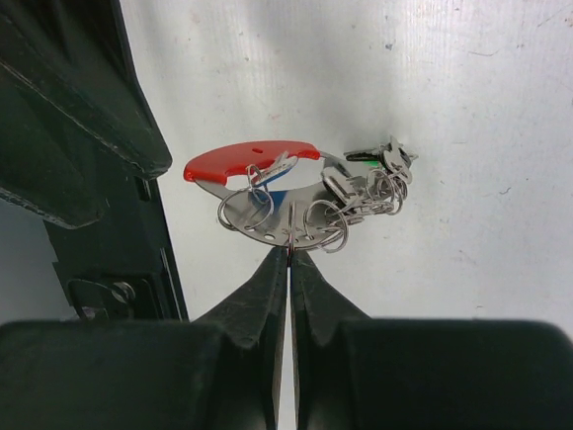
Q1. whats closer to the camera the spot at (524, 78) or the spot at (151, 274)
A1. the spot at (524, 78)

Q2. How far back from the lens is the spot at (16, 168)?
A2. 11 cm

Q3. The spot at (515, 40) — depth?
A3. 27 cm

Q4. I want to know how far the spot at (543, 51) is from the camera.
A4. 27 cm

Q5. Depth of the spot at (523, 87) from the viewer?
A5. 29 cm

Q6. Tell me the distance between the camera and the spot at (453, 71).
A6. 29 cm

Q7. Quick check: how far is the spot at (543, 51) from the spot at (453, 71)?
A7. 6 cm

